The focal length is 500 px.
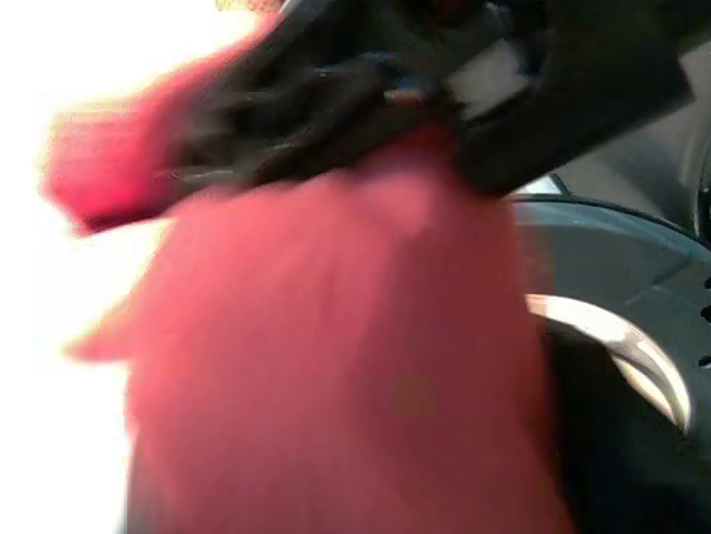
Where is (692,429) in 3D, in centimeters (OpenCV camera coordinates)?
(24.6, 11.9, 35.6)

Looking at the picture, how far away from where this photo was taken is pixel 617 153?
0.34m

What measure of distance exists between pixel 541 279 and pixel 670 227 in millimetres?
91

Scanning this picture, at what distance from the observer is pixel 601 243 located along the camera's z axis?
0.31 meters

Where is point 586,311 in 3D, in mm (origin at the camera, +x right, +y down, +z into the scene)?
(153, 29, 327)

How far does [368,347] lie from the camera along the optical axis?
73 millimetres

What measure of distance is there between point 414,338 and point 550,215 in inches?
10.59

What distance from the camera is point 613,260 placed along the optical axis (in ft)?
1.03

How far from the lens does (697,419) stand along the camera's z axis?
0.35 meters

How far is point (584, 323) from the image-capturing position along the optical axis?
329 mm

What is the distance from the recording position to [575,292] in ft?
1.06

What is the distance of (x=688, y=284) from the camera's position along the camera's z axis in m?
0.32

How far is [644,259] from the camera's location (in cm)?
31.4

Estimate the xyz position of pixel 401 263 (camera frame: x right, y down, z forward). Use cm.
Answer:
(0.7, -0.1, 7.6)
